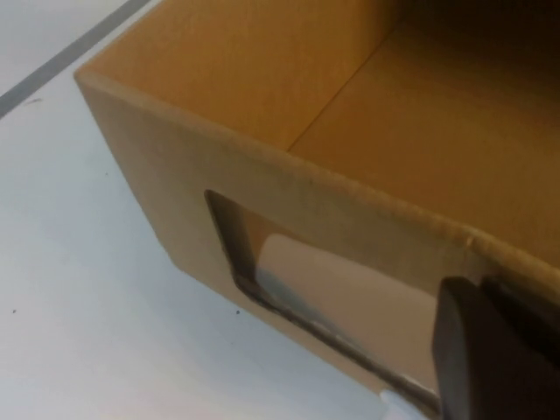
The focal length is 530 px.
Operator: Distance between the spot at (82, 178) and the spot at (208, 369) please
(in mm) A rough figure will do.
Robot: 250 mm
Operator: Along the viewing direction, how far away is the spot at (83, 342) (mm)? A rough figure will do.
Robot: 398 mm
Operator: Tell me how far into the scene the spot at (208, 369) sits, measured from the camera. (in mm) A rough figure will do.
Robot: 380 mm
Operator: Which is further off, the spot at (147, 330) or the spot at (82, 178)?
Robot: The spot at (82, 178)
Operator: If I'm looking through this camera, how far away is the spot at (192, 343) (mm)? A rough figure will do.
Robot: 395 mm
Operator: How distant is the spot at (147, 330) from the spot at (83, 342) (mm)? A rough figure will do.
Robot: 47 mm
